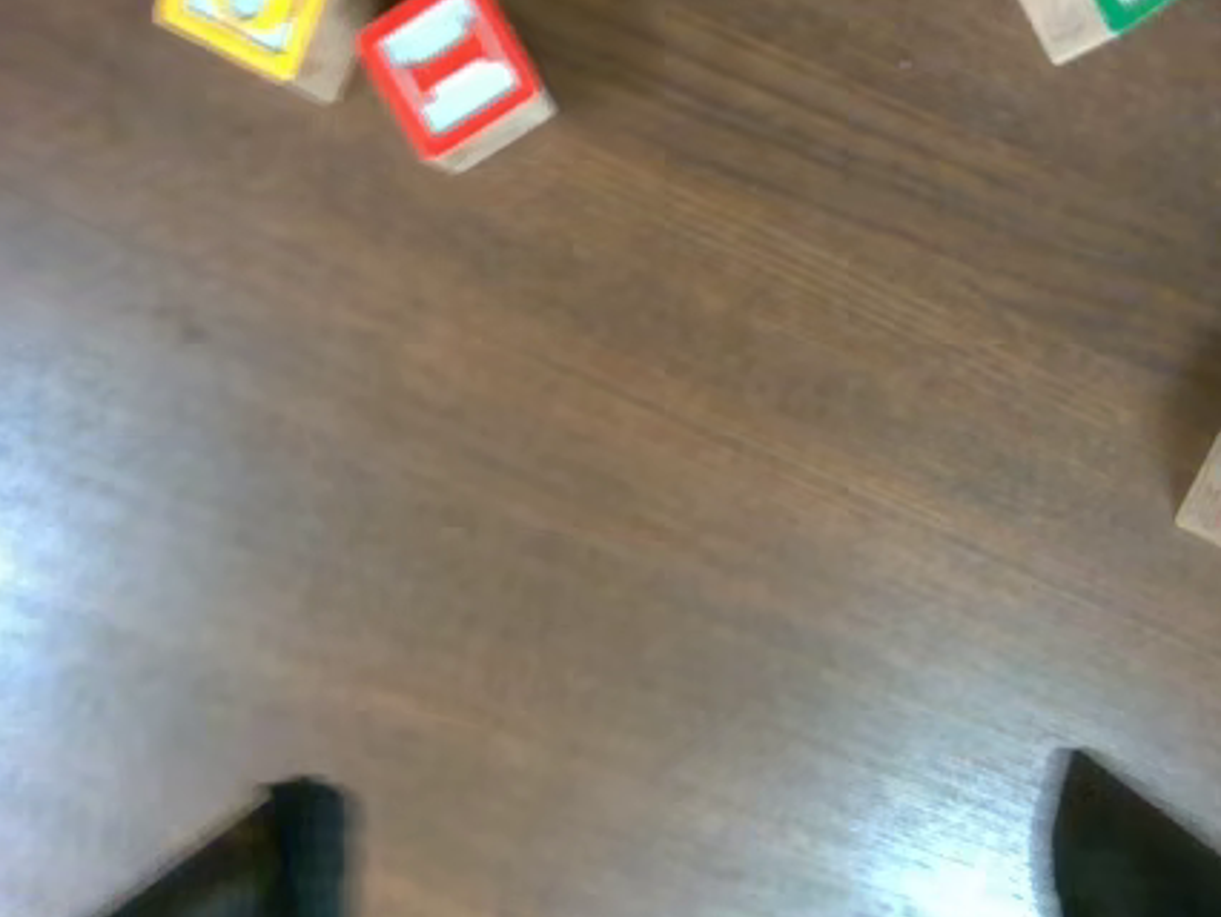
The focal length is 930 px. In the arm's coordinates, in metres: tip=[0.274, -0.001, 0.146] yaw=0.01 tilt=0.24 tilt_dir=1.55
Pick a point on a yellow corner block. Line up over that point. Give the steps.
Yellow corner block: at (247, 18)
Spot straight below the gripper: (657, 495)
Error right in the image ≈ -0.087 m
Error up in the image ≈ 0.109 m
Image right, in the arm's axes = (cos(yaw), sin(yaw)) = (cos(0.01), sin(0.01)) = (1.000, 0.010)
Image up, in the arm's axes = (-sin(yaw), cos(yaw)) = (-0.010, 1.000)
Move = error right × image right + error up × image up = -0.087 × (1.000, 0.010) + 0.109 × (-0.010, 1.000) = (-0.088, 0.108) m
Target = tip + move = (0.274, -0.001) + (-0.088, 0.108) = (0.186, 0.107) m
Length of the move = √((-0.088)² + 0.108²) = 0.139 m
Lined up before the move (within 0.02 m)? 0.139 ≥ 0.02, so no
